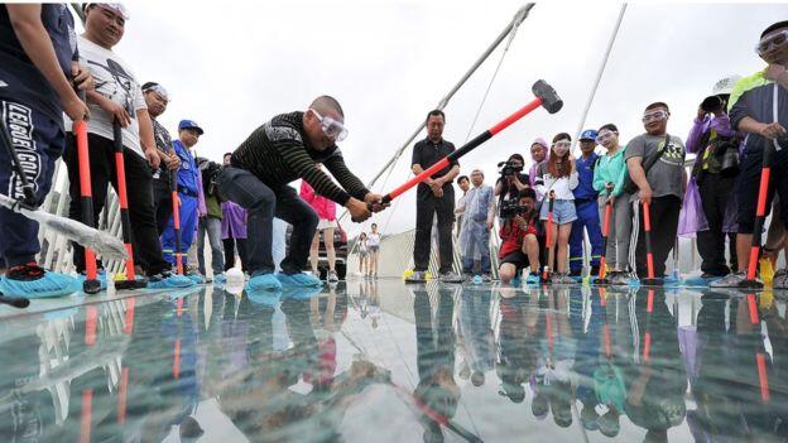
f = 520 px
**Question:** Out of the blue shoe cover at column 171, row 282 and the cameraman at column 714, row 177, which is closer in?
**Answer:** the blue shoe cover

**Question:** 4 m — is the spot at pixel column 520, row 198 closer than that to the camera?
**Answer:** no

**Question:** how far apart the blue shoe cover at column 171, row 282 and the cameraman at column 714, row 177
Give it in metres. A rough figure will do.
**Answer:** 4.4 m

**Question:** Along the viewing direction, how far away is the spot at pixel column 23, row 263 in metres? A rough figure will do.
**Answer:** 2.6 m

**Question:** depth check: the spot at pixel column 750, row 183 vs the spot at pixel column 710, row 193, which is farther
**Answer:** the spot at pixel column 710, row 193

